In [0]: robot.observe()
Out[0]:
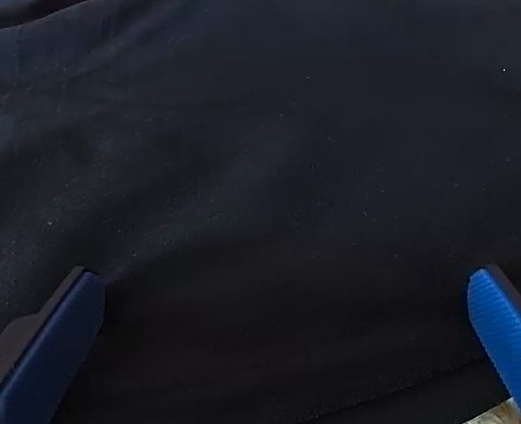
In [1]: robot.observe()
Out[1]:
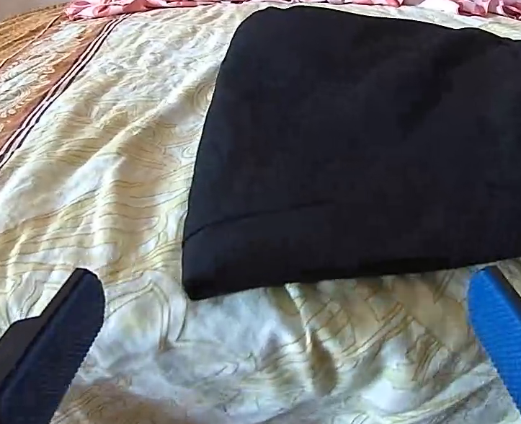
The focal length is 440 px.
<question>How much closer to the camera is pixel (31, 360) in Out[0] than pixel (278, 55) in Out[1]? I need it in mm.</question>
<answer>179</answer>
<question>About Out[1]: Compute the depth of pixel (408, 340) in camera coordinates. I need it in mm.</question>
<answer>137</answer>
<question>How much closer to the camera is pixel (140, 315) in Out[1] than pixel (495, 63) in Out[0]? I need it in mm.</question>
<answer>34</answer>
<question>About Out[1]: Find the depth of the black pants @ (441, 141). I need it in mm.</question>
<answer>182</answer>
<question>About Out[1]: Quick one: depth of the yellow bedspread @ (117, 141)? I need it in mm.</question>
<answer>227</answer>
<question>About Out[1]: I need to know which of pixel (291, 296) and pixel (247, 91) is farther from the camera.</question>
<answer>pixel (247, 91)</answer>
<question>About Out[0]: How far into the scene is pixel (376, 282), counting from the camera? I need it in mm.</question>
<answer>116</answer>
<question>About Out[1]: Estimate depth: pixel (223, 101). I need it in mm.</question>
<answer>219</answer>
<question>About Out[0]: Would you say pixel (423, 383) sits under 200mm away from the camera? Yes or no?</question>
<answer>yes</answer>
